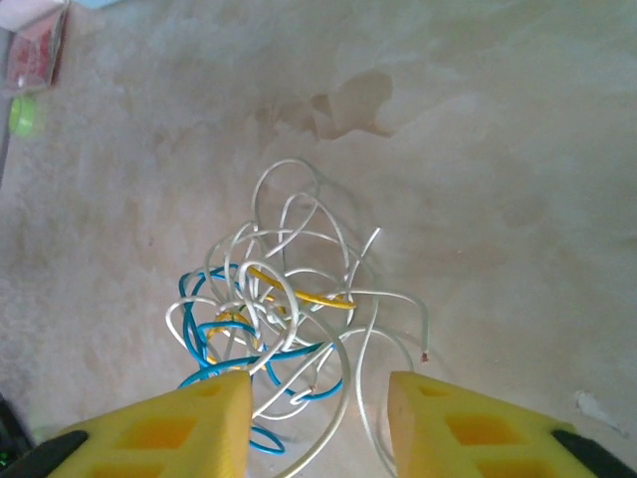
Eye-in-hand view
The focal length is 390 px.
nearer the camera? point [325, 85] or point [581, 53]
Answer: Point [581, 53] sits closer.
Depth reading at point [402, 26] (cm)?
Answer: Somewhere near 14.7 cm.
Which one's nearer, point [413, 107] or point [556, 34]?
Answer: Point [556, 34] is in front.
Range to point [55, 224] (cm)?
Answer: Point [55, 224] sits about 35.1 cm away.
